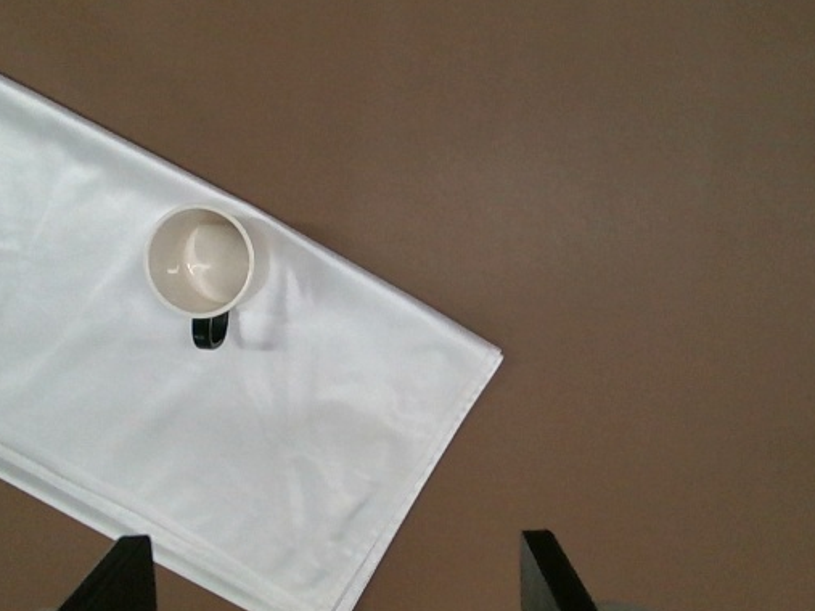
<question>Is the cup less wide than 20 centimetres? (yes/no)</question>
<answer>Yes.</answer>
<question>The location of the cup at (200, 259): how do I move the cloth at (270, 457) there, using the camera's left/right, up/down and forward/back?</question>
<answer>Left 6.6 centimetres, up 19.3 centimetres, back 1.3 centimetres.</answer>
